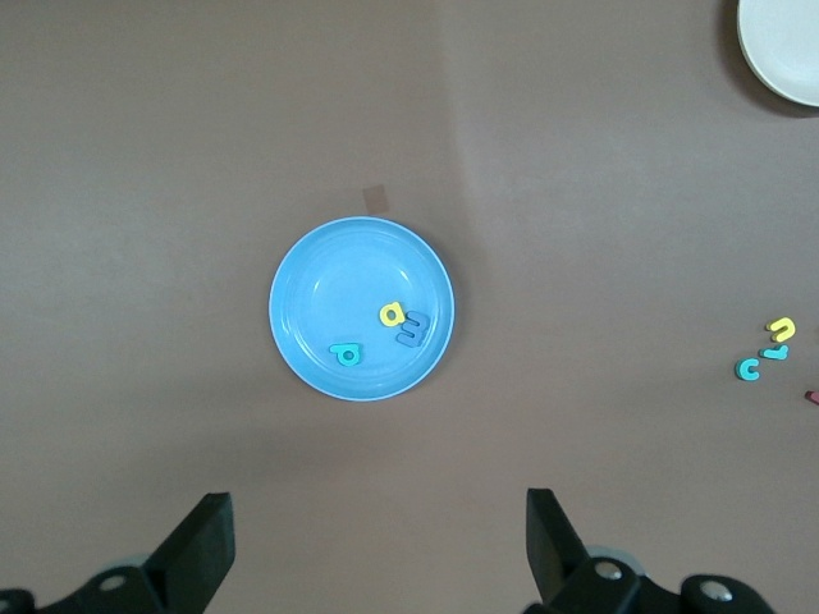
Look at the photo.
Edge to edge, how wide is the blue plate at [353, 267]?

approximately 19.7 cm

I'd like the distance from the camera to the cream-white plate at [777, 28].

approximately 52.0 cm

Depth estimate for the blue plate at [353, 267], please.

approximately 54.7 cm

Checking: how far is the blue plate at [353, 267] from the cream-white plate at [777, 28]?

approximately 51.5 cm

